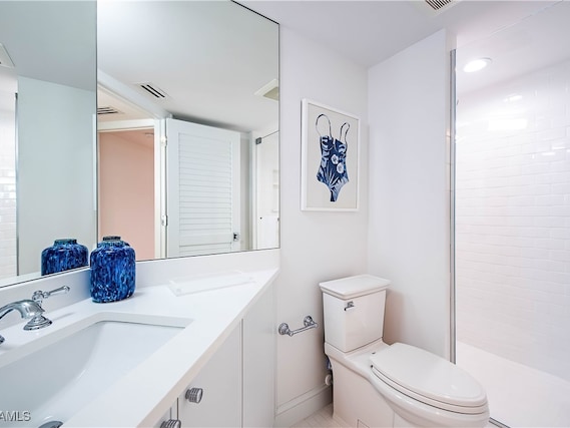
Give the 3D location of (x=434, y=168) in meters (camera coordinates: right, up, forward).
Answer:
(0.87, 0.26, 1.55)

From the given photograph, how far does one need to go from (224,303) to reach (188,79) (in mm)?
1007

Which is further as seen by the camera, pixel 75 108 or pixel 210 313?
pixel 75 108

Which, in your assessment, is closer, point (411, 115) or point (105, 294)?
point (105, 294)

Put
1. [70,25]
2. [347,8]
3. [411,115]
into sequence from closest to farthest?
[70,25] < [347,8] < [411,115]

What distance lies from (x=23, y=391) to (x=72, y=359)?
0.12 metres

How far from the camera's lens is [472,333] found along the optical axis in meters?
1.88

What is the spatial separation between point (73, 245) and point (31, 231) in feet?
0.44

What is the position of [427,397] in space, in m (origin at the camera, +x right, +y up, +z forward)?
(0.56, -0.73, 1.06)

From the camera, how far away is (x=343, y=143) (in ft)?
5.68

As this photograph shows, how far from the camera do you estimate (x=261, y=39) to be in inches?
55.1

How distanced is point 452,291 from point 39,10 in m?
2.21

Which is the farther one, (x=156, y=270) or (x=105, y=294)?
(x=156, y=270)

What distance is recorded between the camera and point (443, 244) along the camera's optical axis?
1512 millimetres

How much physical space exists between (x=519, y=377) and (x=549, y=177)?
1316 millimetres

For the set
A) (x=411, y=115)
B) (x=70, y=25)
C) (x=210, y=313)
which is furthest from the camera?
(x=411, y=115)

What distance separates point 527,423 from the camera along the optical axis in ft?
4.78

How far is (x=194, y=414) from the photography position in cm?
61

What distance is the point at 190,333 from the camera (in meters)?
0.64

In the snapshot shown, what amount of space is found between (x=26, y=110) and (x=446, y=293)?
199cm

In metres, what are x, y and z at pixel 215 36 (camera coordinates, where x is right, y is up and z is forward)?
(-0.33, 0.85, 1.28)

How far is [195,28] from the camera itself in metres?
1.23

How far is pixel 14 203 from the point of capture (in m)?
0.76
